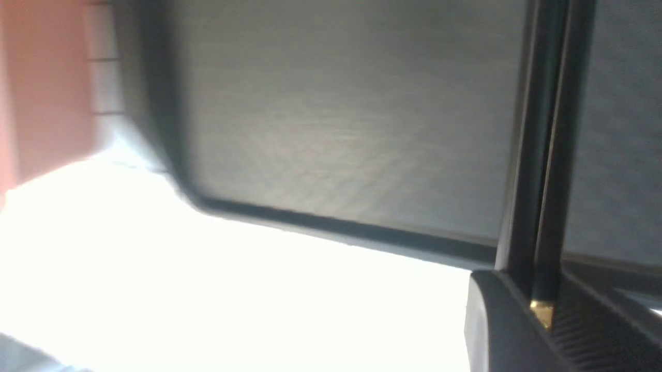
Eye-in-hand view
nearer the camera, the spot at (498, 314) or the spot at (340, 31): the spot at (498, 314)
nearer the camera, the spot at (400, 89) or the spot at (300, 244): the spot at (400, 89)
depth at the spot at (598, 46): 21cm
